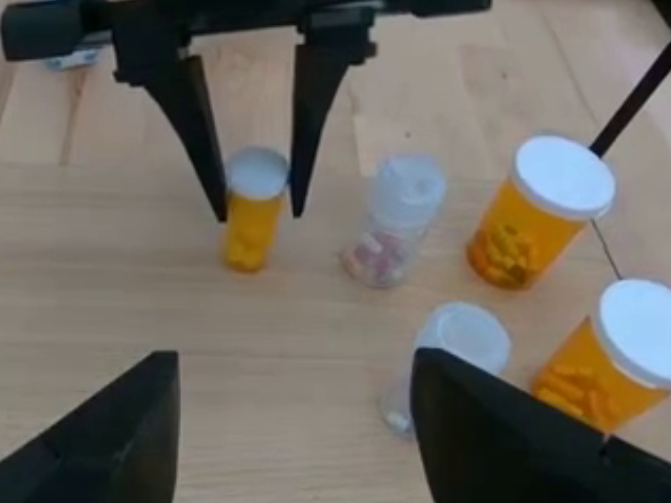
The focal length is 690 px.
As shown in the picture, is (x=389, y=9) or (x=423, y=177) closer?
(x=389, y=9)

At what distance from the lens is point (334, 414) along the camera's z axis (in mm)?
297

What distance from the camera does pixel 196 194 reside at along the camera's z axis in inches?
13.91

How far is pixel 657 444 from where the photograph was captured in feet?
1.073

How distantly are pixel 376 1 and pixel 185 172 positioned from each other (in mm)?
145

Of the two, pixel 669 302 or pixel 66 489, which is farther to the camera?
pixel 669 302

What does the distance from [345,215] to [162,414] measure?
0.949ft

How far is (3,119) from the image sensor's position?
1.363 feet

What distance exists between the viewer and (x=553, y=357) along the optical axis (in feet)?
1.050

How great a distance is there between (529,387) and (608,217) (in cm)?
19.7

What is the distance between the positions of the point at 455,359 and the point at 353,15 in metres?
0.190

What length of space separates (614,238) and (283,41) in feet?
0.892

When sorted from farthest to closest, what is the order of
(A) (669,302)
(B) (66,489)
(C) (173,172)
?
(C) (173,172), (A) (669,302), (B) (66,489)

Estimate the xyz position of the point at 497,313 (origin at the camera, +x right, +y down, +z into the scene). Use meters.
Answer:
(0.077, 0.030, 0.353)

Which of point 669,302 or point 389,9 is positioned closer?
point 389,9

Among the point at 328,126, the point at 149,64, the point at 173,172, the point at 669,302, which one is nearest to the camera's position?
the point at 149,64

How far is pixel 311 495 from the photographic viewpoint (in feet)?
0.896

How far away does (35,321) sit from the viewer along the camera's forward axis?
0.287 meters

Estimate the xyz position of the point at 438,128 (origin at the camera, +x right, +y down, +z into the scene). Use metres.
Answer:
(0.070, -0.087, 0.502)

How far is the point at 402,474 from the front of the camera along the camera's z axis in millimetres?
288

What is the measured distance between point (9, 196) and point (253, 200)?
133 millimetres

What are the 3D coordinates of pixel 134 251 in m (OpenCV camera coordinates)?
(-0.098, 0.000, 0.323)

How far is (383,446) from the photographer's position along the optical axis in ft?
0.965
